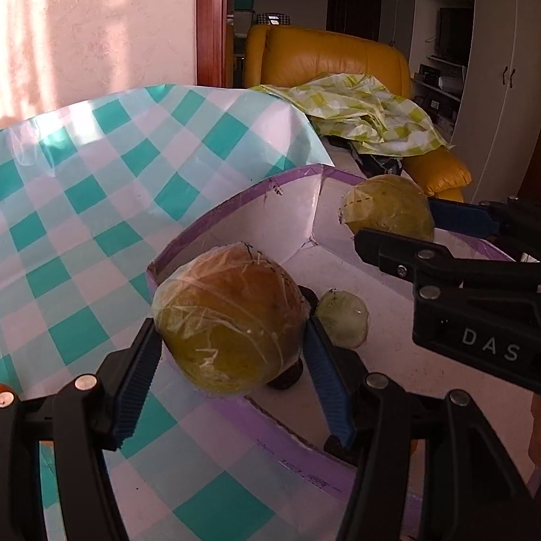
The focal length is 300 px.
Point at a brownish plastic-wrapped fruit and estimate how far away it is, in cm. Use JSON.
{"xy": [230, 319], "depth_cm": 9.6}
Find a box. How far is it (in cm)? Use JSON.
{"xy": [235, 218], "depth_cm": 26.5}
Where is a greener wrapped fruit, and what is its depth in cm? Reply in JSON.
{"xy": [387, 213], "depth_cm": 13.4}
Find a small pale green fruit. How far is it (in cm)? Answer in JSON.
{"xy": [343, 324], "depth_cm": 25.3}
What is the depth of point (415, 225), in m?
0.13
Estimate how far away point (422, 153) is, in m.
0.91
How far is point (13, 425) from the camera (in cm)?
5.0
